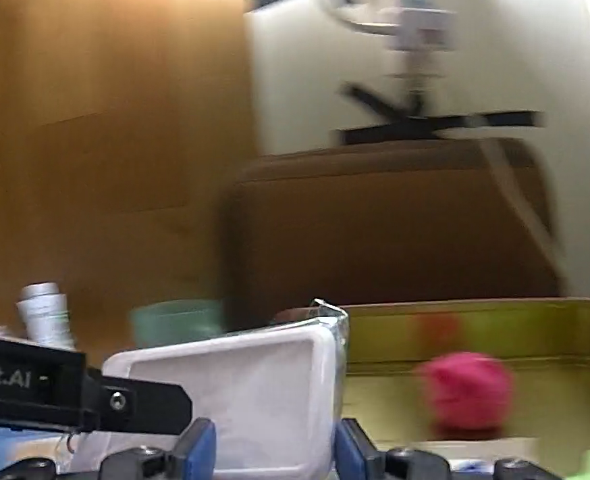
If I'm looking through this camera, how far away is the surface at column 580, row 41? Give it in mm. Roughly 499 mm.
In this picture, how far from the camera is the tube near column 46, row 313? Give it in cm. It's 50.3 cm away.
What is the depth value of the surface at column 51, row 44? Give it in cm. Approximately 51.2 cm.
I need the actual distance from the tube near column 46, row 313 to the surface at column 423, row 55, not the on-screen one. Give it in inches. Close to 18.8 in.
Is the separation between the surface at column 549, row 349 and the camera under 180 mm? no
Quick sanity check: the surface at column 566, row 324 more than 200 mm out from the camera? yes
